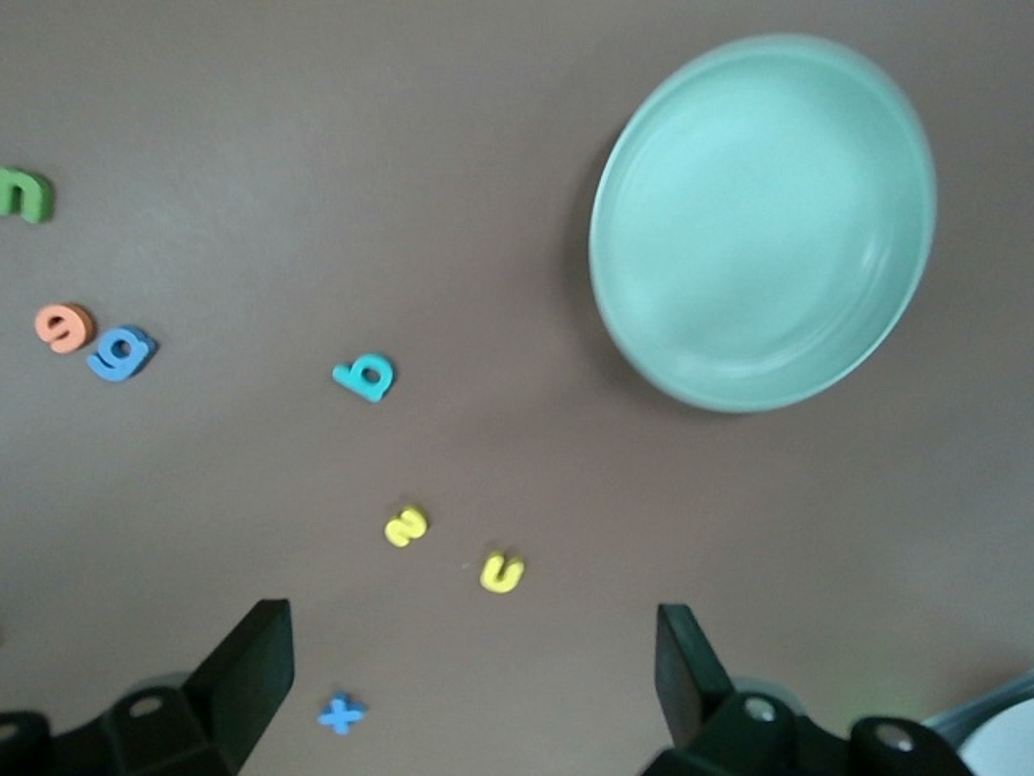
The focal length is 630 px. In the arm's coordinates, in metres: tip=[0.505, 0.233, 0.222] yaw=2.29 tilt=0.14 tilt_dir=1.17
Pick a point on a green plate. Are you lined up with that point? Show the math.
Green plate: at (760, 227)
Going straight down, the gripper lands at: (475, 397)
Offset right in the image ≈ 0.170 m
Offset up in the image ≈ 0.100 m
Image right, in the arm's axes = (cos(yaw), sin(yaw)) = (cos(2.29), sin(2.29)) = (-0.659, 0.752)
Image up, in the arm's axes = (-sin(yaw), cos(yaw)) = (-0.752, -0.659)
Move = offset right × image right + offset up × image up = 0.170 × (-0.659, 0.752) + 0.100 × (-0.752, -0.659) = (-0.187, 0.062) m
Goal = tip + move = (0.505, 0.233) + (-0.187, 0.062) = (0.318, 0.295) m
Distance to move = √((-0.187)² + 0.062²) = 0.197 m
Lined up (within 0.02 m)? 0.197 ≥ 0.02, so no
